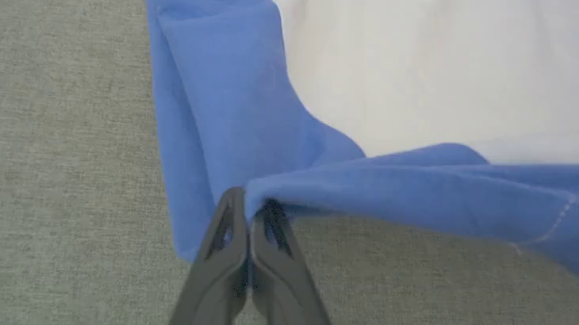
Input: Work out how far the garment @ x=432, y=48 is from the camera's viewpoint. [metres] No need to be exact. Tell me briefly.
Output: The garment @ x=432, y=48 is at a depth of 0.26 metres.
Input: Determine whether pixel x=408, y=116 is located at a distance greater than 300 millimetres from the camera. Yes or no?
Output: no
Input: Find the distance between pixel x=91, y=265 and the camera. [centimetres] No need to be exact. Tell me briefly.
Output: Seen from the camera, pixel x=91, y=265 lies at a depth of 16 centimetres.
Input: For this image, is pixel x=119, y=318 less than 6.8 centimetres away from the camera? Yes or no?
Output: no
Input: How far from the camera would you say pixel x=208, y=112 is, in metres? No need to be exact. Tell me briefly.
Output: The depth of pixel x=208, y=112 is 0.17 metres.
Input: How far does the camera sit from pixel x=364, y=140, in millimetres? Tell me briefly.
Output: Looking through the camera, pixel x=364, y=140 is about 209 millimetres away.
